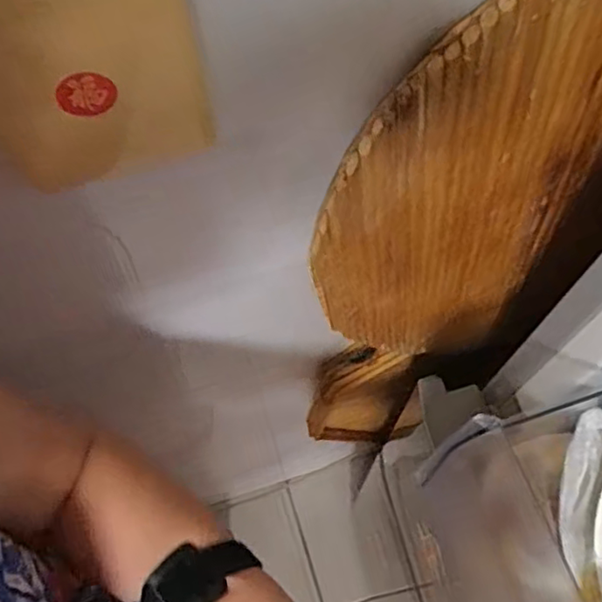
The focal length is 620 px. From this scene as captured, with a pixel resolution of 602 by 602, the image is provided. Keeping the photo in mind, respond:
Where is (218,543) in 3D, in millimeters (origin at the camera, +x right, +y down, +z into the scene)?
(-46, 135, 354)

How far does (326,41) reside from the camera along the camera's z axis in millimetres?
307

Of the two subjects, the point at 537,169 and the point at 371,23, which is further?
the point at 537,169

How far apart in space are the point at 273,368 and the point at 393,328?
206 mm

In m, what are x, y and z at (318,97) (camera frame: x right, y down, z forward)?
(0.010, -0.112, 0.337)

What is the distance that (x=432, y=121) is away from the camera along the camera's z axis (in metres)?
0.341

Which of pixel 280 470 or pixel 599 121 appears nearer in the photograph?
pixel 599 121

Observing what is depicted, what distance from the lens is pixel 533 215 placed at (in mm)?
456

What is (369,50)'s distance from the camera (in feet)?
1.043

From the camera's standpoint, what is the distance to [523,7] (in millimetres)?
294

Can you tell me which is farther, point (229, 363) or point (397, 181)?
point (229, 363)

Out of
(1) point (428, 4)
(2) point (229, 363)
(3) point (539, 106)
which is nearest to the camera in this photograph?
(1) point (428, 4)

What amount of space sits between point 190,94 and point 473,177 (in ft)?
0.657

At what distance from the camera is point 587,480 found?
1.261ft

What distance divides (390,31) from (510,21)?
5.7 centimetres

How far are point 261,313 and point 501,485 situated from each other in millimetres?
251

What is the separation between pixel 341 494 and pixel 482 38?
1.128m

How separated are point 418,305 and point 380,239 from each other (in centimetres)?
11.6

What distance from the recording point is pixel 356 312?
50.9 centimetres

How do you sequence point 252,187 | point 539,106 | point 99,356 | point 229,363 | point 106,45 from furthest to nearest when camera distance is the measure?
point 229,363 > point 99,356 > point 252,187 > point 539,106 > point 106,45

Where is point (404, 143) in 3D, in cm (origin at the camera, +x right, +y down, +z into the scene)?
(5.8, -8.9, 35.0)

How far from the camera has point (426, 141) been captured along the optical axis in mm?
355

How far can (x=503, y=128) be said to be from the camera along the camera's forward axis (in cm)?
36.6
